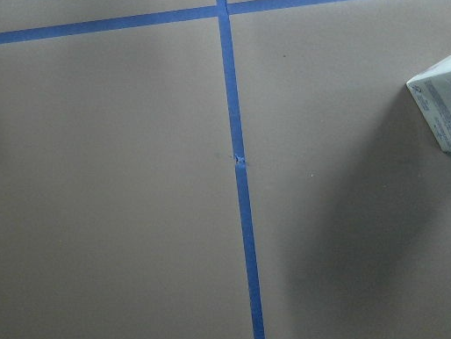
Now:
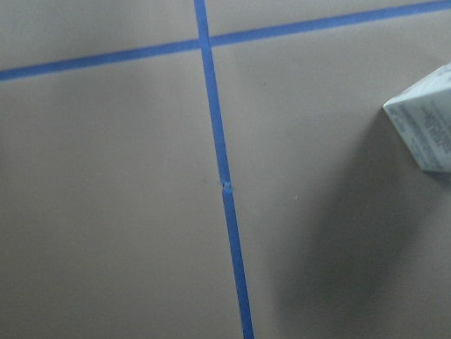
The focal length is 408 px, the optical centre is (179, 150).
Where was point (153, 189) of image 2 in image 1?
[163, 163]
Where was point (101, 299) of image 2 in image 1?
[105, 275]
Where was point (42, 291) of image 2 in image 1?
[43, 266]
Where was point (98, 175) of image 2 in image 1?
[106, 146]
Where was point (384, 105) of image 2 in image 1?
[408, 82]
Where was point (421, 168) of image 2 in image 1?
[443, 148]
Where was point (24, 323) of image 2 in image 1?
[23, 299]
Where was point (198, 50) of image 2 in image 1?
[215, 18]
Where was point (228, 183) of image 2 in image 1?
[242, 158]
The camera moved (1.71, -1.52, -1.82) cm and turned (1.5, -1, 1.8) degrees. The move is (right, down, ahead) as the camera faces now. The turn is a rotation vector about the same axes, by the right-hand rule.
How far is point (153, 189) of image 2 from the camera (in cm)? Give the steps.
Same point in image 1: (163, 163)
Lens distortion: small
With the camera's turn undone = (163, 163) rotated by (-1.5, 1, -1.8) degrees = (171, 174)
Shift in x = 171 - 153 = 18 px
Pixels from centre = 171 - 179 = -8 px
Depth = (focal length * move right - pixels from centre * move ahead) / shift = (408 * 1.71 - (-8) * (-1.82)) / 18 = (697.68 - 14.56) / 18 = 683.12 / 18 = 38.0 cm
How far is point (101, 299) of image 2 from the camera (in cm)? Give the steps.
Same point in image 1: (105, 275)
Lens distortion: small
With the camera's turn undone = (105, 275) rotated by (-1.5, 1, -1.8) degrees = (116, 289)
Shift in x = 116 - 101 = 15 px
Pixels from centre = 116 - 179 = -63 px
Depth = (focal length * move right - pixels from centre * move ahead) / shift = (408 * 1.71 - (-63) * (-1.82)) / 15 = (697.68 - 114.66) / 15 = 583.02 / 15 = 38.9 cm
